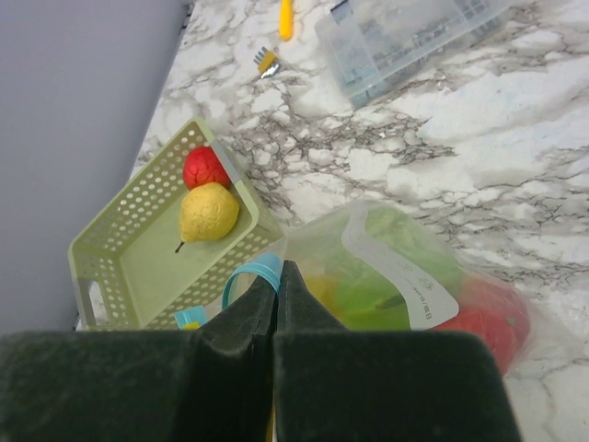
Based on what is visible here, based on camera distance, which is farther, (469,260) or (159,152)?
(159,152)

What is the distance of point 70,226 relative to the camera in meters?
0.639

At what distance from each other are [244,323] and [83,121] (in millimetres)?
692

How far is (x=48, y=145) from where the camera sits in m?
0.594

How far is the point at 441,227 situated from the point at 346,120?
0.189 metres

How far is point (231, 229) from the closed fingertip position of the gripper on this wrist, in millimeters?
363

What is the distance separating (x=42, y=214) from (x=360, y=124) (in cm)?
53.8

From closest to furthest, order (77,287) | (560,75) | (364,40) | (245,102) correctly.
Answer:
(560,75) → (364,40) → (77,287) → (245,102)

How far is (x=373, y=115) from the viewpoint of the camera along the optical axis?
0.455 meters

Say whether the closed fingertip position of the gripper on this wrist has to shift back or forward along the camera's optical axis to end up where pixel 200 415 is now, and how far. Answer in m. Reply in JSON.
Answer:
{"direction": "back", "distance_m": 0.108}

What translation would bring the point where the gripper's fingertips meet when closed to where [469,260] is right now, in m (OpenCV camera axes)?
(0.177, 0.017, 0.207)

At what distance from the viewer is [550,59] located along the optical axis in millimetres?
373

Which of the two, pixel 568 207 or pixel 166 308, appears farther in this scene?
pixel 166 308

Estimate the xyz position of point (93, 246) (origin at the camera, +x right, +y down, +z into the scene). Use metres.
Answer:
(-0.317, 0.036, 0.558)

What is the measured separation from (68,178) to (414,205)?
1.901ft

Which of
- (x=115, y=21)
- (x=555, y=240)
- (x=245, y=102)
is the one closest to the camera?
(x=555, y=240)

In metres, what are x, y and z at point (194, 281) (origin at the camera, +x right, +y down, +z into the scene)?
(-0.115, 0.066, 0.407)

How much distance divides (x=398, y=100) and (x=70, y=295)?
645 millimetres

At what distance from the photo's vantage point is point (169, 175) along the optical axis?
1.771 ft

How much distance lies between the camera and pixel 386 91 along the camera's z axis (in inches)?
17.79

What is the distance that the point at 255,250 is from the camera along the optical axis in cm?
42.9

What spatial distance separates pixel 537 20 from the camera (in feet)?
1.279

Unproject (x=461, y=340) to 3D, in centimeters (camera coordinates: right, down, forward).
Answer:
(1.6, 1.1, 3.4)

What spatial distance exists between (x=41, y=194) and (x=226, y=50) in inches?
15.71

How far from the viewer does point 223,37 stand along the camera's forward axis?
2.145 ft

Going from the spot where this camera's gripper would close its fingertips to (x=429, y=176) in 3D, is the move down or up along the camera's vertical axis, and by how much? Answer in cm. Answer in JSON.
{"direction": "up", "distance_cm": 7.1}
